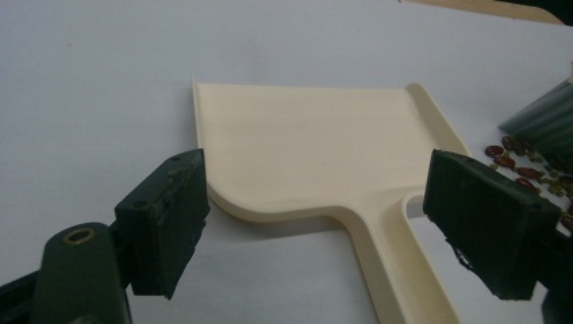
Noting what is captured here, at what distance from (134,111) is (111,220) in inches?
2.70

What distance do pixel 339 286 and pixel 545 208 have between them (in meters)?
0.10

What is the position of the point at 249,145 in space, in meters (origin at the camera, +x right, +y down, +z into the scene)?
(-0.021, -0.010, 0.176)

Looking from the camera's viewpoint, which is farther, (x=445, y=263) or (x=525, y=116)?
(x=525, y=116)

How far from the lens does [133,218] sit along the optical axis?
65 millimetres

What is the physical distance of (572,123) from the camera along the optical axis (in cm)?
22.3

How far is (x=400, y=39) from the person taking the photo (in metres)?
0.31

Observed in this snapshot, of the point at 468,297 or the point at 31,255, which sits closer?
the point at 31,255

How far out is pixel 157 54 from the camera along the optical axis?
20.4 centimetres

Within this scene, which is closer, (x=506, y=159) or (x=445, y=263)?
(x=445, y=263)

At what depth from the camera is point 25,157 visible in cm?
14.0

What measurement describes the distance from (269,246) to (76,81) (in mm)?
151

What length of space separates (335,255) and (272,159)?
0.06m

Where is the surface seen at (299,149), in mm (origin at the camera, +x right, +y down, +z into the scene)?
(9, -8, 183)

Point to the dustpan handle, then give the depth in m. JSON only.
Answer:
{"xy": [399, 269], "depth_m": 0.150}

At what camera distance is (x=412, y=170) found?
0.20 m

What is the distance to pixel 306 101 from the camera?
211mm

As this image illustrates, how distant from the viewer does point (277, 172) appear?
16.9 centimetres
